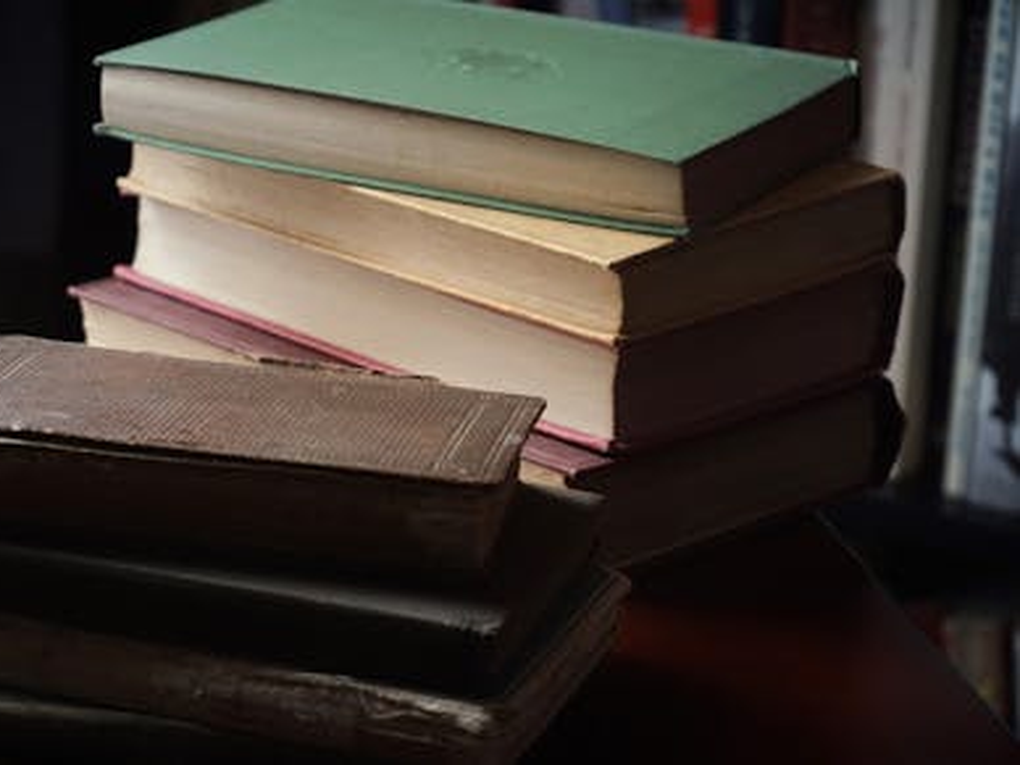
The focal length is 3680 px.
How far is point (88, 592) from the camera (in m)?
0.859
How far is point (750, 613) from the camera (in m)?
0.975
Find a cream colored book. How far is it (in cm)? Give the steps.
Position in the image: (548, 245)
Edge pixels: (122, 187), (889, 256)
Size in the image = √((889 - 122)² + (256 - 187)²) = 770 px
Real size ≈ 21.0 cm
Distance = focal length · real size / size in the image = 3680 · 21.0 / 770 = 100.4 cm
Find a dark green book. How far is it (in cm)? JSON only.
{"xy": [243, 590], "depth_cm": 84.4}
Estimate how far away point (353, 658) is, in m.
0.841
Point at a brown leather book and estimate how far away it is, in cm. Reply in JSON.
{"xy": [214, 458], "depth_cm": 84.6}
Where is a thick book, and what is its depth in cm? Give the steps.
Position in the image: (624, 485)
Edge pixels: (88, 327), (876, 485)
Size in the image = √((876 - 88)² + (485 - 327)²) = 804 px
Real size ≈ 22.4 cm
Distance = focal length · real size / size in the image = 3680 · 22.4 / 804 = 102.5 cm
